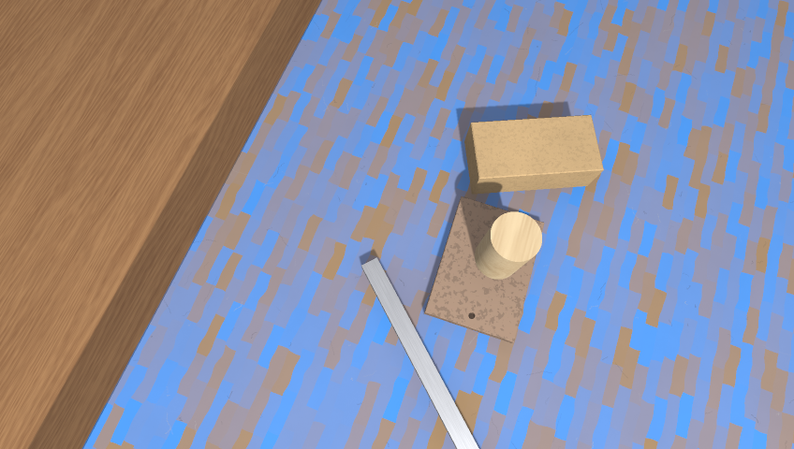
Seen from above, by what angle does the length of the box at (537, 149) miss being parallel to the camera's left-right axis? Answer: 5°
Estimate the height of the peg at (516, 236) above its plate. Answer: 0.063 metres
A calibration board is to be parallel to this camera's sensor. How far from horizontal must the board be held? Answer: 17°
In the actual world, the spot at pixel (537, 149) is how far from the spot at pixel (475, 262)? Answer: 0.109 metres
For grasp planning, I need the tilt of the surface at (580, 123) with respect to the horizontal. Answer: 0°
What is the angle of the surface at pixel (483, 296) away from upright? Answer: 90°
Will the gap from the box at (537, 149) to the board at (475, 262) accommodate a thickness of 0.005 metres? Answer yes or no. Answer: Yes
